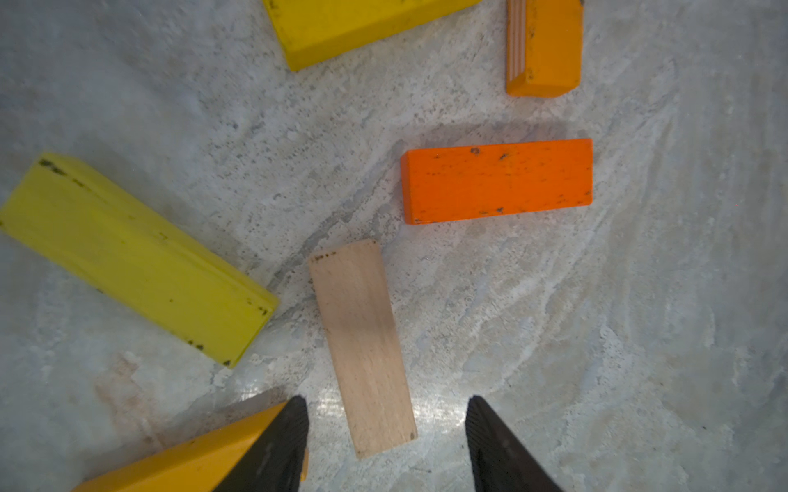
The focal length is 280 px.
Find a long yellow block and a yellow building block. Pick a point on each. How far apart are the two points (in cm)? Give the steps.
Long yellow block: pixel (193, 465), depth ≈ 11.0 cm
Yellow building block: pixel (546, 23), depth ≈ 11.6 cm
Difference in the image plane ≈ 22.4 cm
Depth difference = 11.6 - 11.0 = 0.6 cm
Distance = sqrt(difference in the image plane^2 + depth difference^2) = sqrt(22.4^2 + 0.6^2) = 22.4 cm
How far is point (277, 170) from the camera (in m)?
0.12
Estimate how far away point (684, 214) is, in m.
0.16
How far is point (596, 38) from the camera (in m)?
0.14
